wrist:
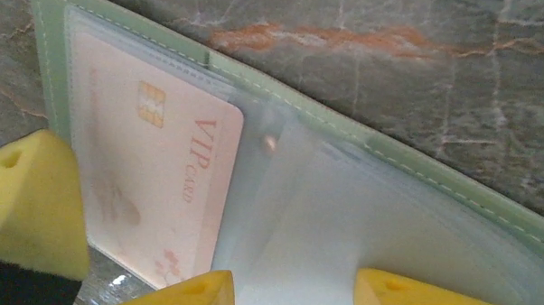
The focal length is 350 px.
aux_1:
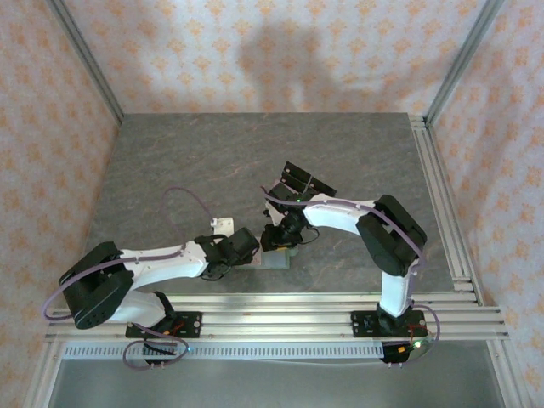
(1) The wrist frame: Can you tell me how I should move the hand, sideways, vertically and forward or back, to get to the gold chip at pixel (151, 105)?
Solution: Left: 3.9 cm, up: 4.2 cm and forward: 2.4 cm.
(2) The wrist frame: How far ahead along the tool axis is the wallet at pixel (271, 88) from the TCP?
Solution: Around 1.3 cm.
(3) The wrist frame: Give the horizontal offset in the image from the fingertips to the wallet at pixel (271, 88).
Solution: Left: 0.5 cm.
